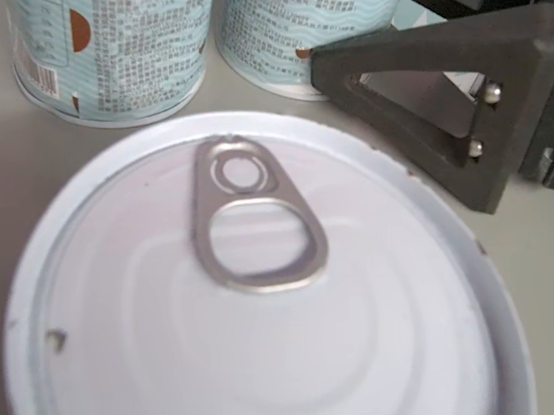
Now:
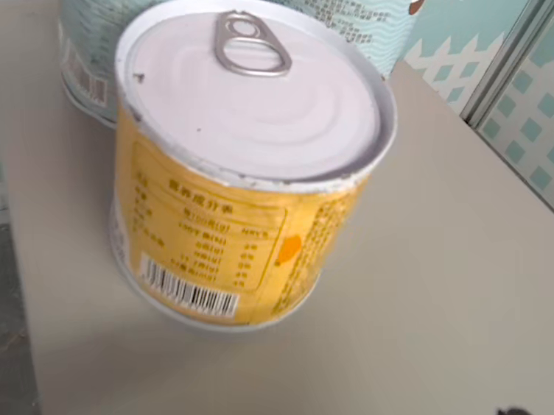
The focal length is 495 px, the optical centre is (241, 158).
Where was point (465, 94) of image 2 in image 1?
hidden
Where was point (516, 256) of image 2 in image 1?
[525, 241]
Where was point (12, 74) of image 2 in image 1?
out of view
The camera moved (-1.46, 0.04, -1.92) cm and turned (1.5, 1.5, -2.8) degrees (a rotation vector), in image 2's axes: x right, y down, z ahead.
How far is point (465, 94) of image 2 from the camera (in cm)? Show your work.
Match in image 1: hidden, so can't triangulate
Depth by eye: about 88.6 cm
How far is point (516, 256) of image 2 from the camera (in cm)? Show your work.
Match in image 1: (525, 241)
Lens distortion: small, but non-square pixels can throw off triangulation
Depth by eye: about 19.3 cm
